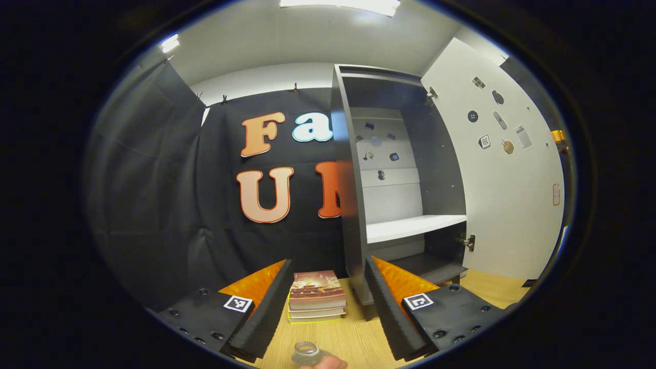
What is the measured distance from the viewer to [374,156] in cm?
68.5

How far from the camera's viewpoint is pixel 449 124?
402 millimetres

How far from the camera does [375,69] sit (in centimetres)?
45.1

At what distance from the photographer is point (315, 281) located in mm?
529

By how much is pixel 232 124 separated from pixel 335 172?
0.741m

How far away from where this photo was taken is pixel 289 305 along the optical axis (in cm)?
37.4

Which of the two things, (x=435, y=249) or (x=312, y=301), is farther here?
(x=435, y=249)

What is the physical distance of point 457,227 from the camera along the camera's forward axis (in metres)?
0.408

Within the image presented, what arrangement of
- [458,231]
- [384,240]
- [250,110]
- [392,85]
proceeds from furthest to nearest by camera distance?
[250,110], [392,85], [458,231], [384,240]

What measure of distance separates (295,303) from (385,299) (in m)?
0.467

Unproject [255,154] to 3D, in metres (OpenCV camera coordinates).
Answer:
(-0.385, -0.197, 0.810)

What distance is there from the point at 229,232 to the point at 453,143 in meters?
1.123

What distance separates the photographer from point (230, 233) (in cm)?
76.3

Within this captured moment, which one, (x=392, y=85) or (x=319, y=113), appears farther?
(x=319, y=113)

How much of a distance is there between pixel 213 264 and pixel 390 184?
1022mm

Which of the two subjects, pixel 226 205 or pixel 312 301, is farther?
pixel 226 205

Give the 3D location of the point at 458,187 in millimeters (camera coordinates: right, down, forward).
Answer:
(436, 3, 417)

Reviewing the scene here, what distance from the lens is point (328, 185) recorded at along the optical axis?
77.5 centimetres

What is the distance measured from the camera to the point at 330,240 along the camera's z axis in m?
0.759

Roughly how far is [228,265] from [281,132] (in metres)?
0.912

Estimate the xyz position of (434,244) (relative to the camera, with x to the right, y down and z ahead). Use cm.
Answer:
(44.2, 27.0, 53.4)

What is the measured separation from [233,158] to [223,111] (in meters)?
0.441

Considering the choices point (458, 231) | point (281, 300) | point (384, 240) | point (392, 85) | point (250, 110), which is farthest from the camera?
point (250, 110)
